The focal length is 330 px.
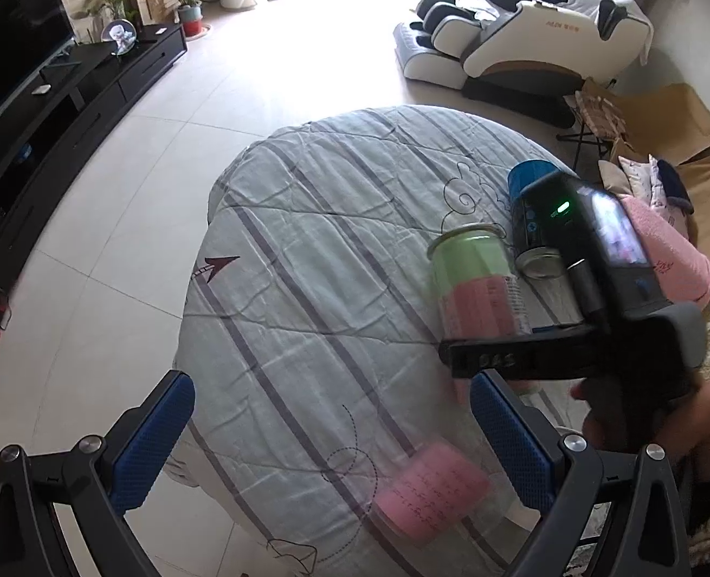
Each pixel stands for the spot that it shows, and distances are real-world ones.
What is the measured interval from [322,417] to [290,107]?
1429mm

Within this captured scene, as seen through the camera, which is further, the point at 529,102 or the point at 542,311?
the point at 529,102

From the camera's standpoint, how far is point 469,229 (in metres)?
0.248

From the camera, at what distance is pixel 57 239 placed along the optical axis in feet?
3.037

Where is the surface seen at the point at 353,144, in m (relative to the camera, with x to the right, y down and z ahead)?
(0.000, -0.153, 0.334)

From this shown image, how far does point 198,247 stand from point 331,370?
37.02 inches

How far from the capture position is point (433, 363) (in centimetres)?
26.7

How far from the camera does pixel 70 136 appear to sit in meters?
0.876

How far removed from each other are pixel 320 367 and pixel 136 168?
1.321 meters

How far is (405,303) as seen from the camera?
0.925ft

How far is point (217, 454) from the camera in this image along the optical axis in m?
0.213

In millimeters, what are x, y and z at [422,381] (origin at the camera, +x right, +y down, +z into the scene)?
(55, 75, 260)

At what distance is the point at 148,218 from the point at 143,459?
121.7 cm

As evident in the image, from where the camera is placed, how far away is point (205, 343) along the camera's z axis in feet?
0.794

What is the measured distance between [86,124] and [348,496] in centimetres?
158.7

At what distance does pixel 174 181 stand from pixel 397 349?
3.896ft

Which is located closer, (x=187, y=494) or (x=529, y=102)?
(x=187, y=494)

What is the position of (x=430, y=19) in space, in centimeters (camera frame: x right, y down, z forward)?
(43.0, -138.9, 129.4)

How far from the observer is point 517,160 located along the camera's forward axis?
0.373 m

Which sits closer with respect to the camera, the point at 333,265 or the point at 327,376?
the point at 327,376

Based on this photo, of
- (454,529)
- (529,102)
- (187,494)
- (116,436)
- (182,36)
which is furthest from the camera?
(529,102)

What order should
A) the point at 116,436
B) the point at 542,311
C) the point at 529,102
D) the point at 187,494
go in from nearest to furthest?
1. the point at 116,436
2. the point at 542,311
3. the point at 187,494
4. the point at 529,102

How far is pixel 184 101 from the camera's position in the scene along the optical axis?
1257 millimetres
